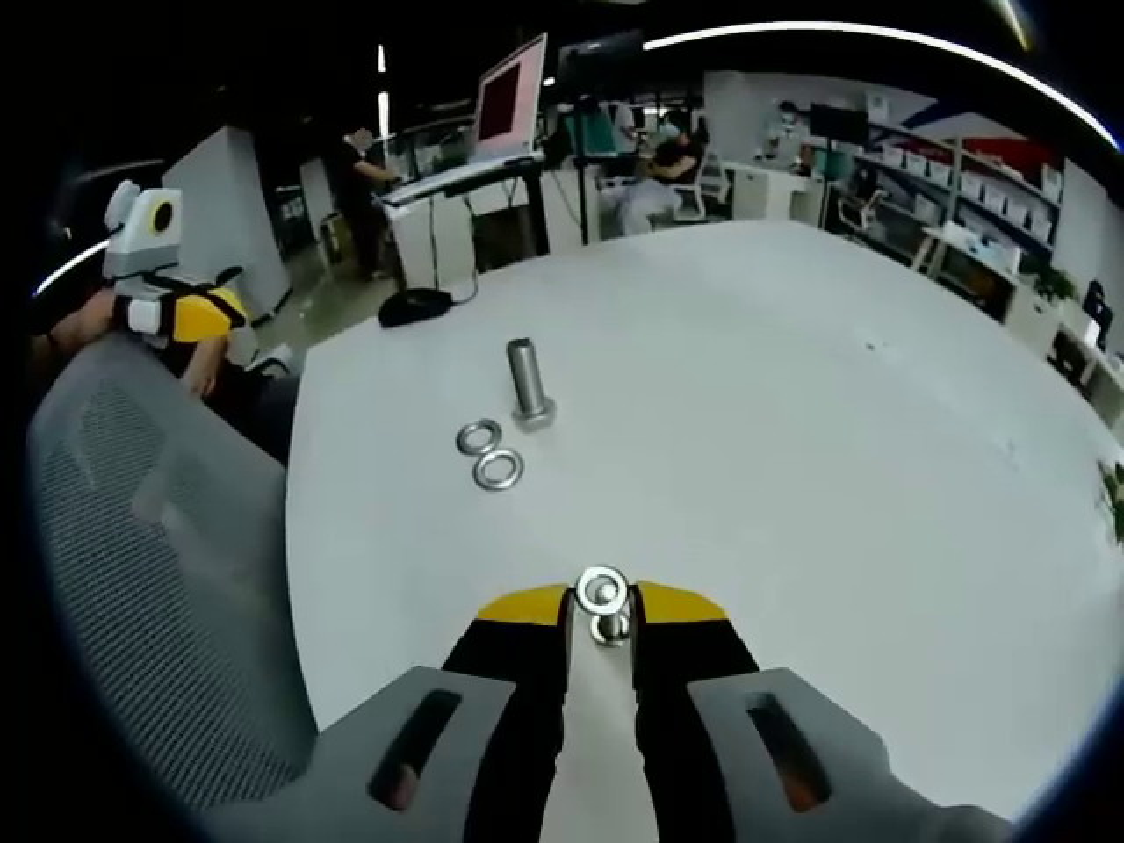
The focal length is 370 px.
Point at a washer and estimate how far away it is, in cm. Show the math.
Position in the image: (489, 425)
Endpoints: (457, 447), (499, 429)
Span in pixels = sqrt((499 - 457)**2 + (447 - 429)**2) = 46 px
Actual span ~ 3.6 cm
Depth = focal length * actual span / span in pixels = 370 * 3.6 / 46 = 29.0 cm
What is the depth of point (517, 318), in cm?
41.9
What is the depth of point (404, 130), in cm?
333.0
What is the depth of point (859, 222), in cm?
292.9
